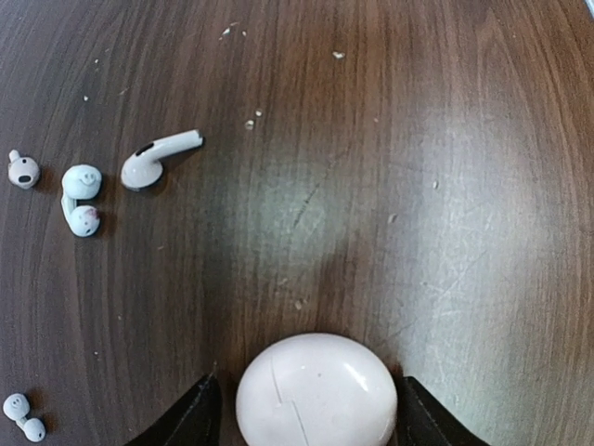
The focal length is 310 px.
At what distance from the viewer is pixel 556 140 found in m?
0.097

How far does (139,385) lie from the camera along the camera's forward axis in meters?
0.101

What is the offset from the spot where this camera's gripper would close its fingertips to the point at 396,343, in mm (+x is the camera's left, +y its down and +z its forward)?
(-29, -16, 3)

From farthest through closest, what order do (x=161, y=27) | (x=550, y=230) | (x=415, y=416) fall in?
(x=161, y=27), (x=550, y=230), (x=415, y=416)

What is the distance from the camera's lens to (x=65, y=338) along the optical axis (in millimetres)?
106

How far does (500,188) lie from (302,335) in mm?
86

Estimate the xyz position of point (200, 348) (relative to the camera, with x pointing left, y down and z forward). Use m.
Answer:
(0.037, 0.041, 0.101)

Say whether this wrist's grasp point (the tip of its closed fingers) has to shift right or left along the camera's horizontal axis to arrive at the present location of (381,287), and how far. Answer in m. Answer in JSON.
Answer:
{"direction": "right", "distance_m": 0.024}

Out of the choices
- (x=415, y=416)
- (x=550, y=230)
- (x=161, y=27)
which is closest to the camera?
(x=415, y=416)

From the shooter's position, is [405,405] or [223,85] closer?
[405,405]

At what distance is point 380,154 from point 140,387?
0.126m

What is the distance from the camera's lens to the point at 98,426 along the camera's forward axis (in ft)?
0.331

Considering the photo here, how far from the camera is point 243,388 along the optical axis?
84 mm

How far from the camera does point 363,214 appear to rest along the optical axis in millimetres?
101

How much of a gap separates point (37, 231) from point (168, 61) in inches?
3.97

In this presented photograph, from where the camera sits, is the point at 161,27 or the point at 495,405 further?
the point at 161,27

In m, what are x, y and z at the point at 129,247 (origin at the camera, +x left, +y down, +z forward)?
(0.067, 0.006, 0.106)

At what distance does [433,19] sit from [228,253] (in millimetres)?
128

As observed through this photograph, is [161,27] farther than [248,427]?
Yes

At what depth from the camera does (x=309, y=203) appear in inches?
4.04

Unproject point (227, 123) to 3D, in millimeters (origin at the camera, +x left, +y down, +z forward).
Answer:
(28, -40, 108)

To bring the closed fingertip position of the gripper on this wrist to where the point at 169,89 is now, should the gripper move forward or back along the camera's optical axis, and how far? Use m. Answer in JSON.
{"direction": "forward", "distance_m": 0.019}

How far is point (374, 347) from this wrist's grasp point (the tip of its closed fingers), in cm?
2.7

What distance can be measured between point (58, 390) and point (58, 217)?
83 mm

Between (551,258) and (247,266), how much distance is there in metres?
0.114

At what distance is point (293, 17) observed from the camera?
0.363 ft

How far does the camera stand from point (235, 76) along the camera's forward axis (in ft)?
0.359
